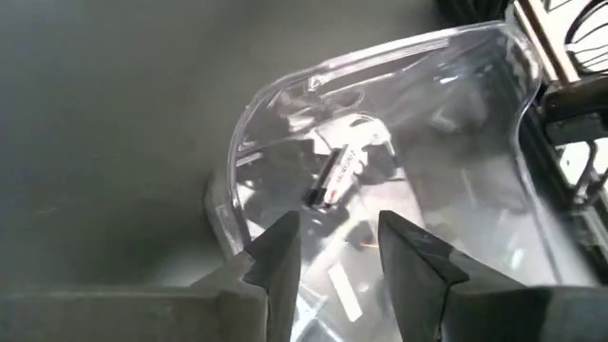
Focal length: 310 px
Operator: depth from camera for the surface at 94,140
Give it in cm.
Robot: 16.2
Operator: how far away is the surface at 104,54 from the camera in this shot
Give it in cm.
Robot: 17.0
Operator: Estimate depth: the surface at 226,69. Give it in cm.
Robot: 20.1
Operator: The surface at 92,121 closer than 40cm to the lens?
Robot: Yes
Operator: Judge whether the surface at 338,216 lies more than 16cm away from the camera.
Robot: Yes
